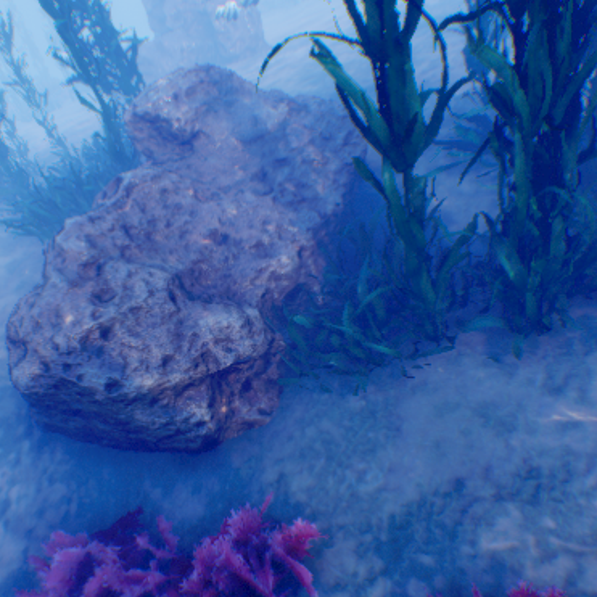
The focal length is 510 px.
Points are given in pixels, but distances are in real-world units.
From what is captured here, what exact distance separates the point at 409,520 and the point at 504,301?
2.66m

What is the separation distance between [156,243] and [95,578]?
416 cm

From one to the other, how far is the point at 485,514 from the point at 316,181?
4963mm

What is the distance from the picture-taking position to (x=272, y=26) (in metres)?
27.0

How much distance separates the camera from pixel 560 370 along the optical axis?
550cm

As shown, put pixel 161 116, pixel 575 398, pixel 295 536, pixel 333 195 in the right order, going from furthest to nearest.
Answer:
pixel 161 116 > pixel 333 195 > pixel 575 398 > pixel 295 536

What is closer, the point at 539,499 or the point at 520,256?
the point at 539,499

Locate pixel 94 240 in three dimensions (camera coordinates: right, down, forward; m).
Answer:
(-2.64, -0.74, 6.36)

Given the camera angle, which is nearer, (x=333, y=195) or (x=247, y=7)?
(x=333, y=195)

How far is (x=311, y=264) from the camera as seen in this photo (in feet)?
23.7

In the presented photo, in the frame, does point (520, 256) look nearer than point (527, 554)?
No

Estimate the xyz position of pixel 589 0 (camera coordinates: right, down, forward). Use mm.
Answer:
(2114, -2194, 4490)

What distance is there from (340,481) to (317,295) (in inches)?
104

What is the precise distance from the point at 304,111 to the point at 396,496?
18.9 feet

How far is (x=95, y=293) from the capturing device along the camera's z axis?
5.80 metres

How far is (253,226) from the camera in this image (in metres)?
7.19

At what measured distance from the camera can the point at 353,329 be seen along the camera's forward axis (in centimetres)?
614

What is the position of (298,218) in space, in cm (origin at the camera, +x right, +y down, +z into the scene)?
(-5, -108, 735)

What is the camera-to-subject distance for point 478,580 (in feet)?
13.3

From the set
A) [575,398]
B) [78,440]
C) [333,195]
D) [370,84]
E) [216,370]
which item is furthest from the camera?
[370,84]

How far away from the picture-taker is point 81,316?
5527 millimetres

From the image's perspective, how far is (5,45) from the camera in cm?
1346

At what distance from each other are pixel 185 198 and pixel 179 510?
14.1 feet
